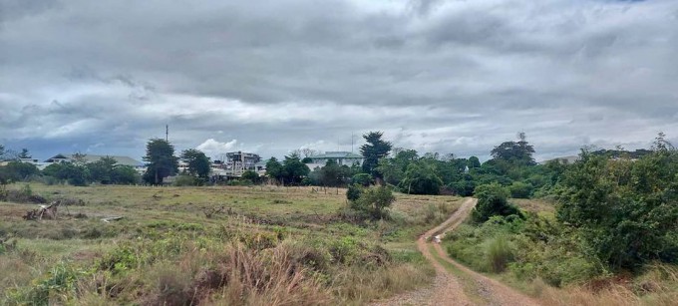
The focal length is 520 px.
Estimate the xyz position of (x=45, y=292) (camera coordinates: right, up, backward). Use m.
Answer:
(-4.46, -2.12, -7.85)

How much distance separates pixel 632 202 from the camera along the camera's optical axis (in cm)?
1287

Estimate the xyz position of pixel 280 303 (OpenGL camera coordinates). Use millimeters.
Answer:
(-855, -2208, -7582)

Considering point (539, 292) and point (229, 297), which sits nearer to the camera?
point (229, 297)

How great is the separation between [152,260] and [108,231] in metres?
16.2

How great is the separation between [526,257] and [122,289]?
14179 millimetres

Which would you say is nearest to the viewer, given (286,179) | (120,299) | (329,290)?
(120,299)

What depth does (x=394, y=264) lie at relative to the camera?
47.0 ft

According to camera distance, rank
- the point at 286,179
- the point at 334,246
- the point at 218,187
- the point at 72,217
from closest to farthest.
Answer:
1. the point at 334,246
2. the point at 72,217
3. the point at 218,187
4. the point at 286,179

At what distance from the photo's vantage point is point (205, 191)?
5841 centimetres

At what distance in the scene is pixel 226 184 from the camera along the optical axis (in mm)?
73375

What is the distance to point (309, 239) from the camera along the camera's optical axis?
12.2m

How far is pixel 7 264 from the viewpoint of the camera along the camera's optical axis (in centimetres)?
1104

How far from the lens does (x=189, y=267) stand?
8.39m

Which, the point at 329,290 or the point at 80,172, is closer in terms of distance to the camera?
the point at 329,290

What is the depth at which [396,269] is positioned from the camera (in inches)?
515

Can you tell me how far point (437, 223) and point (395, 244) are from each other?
12418 mm

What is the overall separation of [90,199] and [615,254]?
4191 centimetres

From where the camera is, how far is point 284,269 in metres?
9.09

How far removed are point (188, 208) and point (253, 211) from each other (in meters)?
5.13

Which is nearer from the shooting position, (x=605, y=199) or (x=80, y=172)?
(x=605, y=199)

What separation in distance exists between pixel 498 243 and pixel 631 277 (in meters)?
8.21

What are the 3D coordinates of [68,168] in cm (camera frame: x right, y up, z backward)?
(-3819, -225, -7294)
